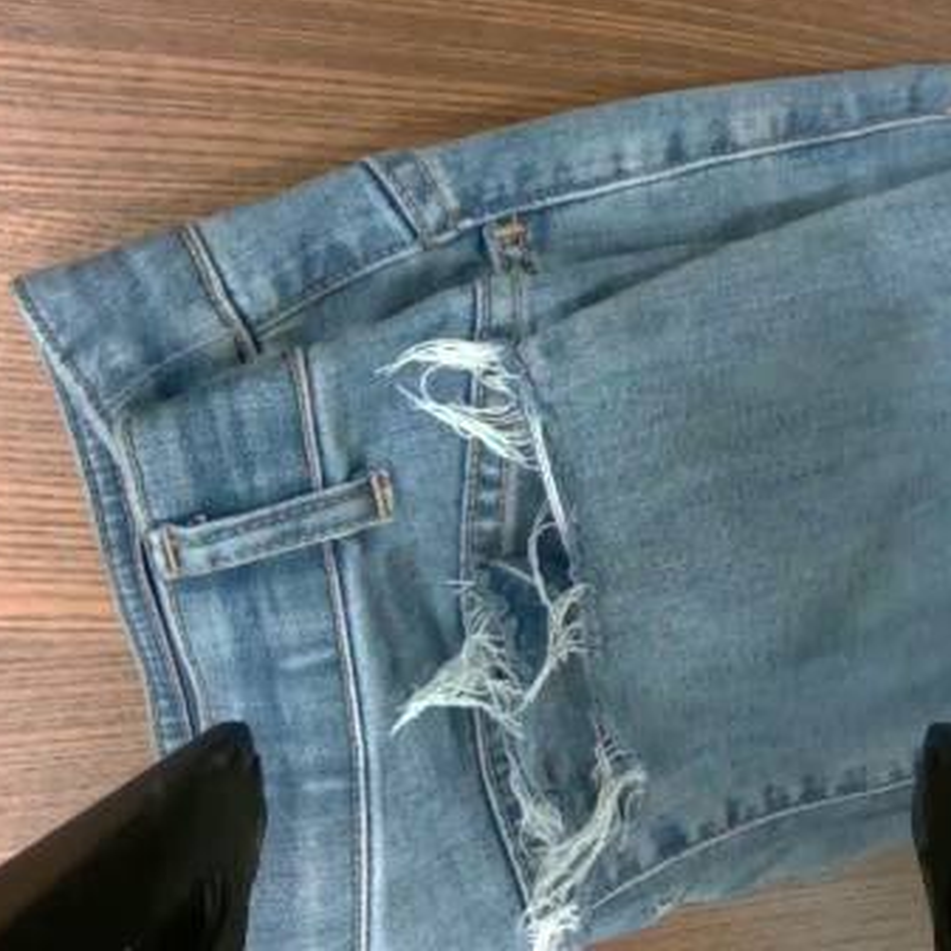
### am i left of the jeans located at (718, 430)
Yep.

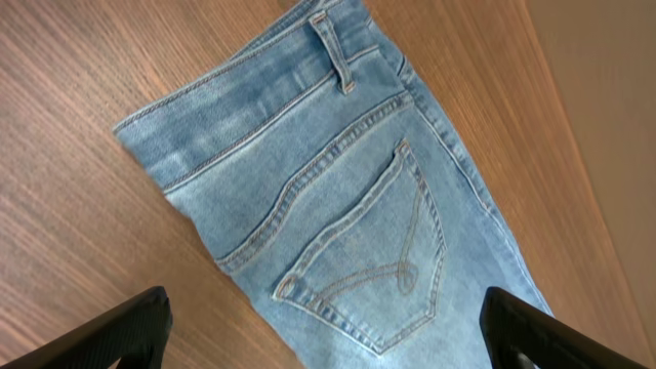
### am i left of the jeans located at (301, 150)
Nope.

